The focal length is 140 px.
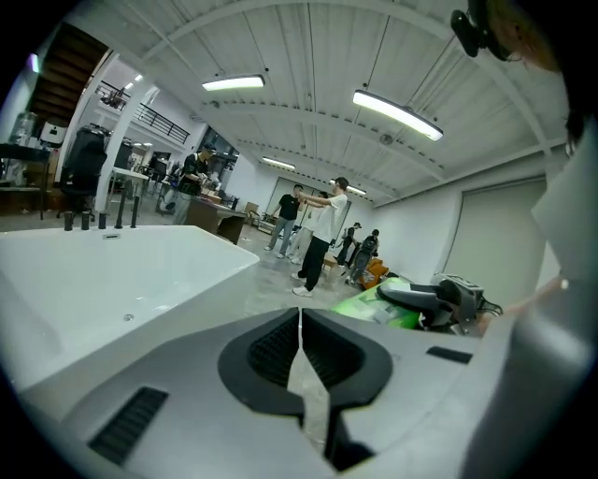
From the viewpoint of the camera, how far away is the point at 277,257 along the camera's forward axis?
3306 mm

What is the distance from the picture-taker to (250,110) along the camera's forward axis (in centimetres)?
226.9

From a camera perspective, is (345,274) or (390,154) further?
(345,274)

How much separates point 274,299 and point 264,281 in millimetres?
440

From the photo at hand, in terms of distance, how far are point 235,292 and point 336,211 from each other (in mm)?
1665

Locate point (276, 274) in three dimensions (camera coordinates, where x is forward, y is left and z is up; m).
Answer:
(2.357, 0.369, -0.601)

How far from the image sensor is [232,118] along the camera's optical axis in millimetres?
2941

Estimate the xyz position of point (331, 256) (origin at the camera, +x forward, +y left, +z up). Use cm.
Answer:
(321.4, -77.9, -40.3)

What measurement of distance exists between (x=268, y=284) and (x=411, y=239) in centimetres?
331.4

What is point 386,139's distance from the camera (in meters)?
1.643

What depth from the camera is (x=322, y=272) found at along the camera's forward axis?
3.474 m

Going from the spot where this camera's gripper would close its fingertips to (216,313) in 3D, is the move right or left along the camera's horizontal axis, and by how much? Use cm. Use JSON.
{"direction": "left", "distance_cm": 43.9}

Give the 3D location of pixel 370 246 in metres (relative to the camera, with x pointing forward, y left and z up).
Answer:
(3.086, -1.701, -0.164)

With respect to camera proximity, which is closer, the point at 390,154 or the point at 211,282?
the point at 211,282

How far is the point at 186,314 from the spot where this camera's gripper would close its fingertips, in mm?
548

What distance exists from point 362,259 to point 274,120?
153.72 inches

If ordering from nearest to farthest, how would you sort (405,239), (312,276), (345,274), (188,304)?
(188,304) → (312,276) → (405,239) → (345,274)

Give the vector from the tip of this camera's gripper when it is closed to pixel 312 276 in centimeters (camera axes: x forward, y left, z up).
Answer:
(189.2, -20.7, -48.4)

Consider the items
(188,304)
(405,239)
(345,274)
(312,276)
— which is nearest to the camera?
(188,304)

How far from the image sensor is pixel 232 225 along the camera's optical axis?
234.3 centimetres

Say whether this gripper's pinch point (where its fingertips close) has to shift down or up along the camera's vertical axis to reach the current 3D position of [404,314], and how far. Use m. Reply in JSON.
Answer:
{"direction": "down", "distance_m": 0.046}

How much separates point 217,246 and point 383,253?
14.239 feet

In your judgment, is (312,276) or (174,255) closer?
(174,255)

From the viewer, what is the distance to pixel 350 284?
3.306 meters

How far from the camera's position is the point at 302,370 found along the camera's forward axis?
808mm

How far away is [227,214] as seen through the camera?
1.870 metres

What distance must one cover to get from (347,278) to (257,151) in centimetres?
496.6
